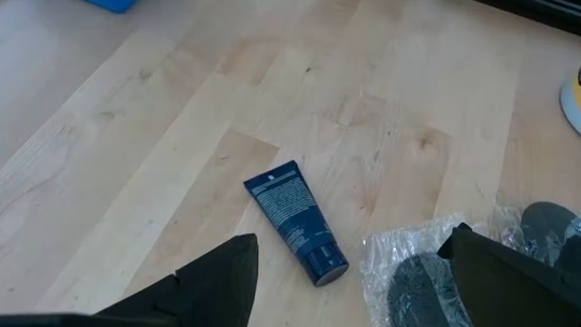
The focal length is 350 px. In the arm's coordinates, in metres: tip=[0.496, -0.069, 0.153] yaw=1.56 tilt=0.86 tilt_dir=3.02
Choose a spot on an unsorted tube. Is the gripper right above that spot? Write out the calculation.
Unsorted tube: at (295, 222)
Spot straight below the gripper: (306, 312)
Gap right in the picture ~ -0.012 m
Gap up in the picture ~ 0.059 m
Picture right, in the arm's axes = (cos(yaw), sin(yaw)) = (cos(1.56), sin(1.56)) = (0.011, 1.000)
Picture up, in the arm's axes = (-sin(yaw), cos(yaw)) = (-1.000, 0.011)
Move = gap right * picture right + gap up * picture up = -0.012 * (0.011, 1.000) + 0.059 * (-1.000, 0.011) = (-0.059, -0.011) m
Target = tip + move = (0.496, -0.069) + (-0.059, -0.011) = (0.437, -0.080) m
Length of the move = sqrt((-0.059)**2 + (-0.011)**2) = 0.060 m
Lined up (within 0.02 m)? 0.060 >= 0.02, so no
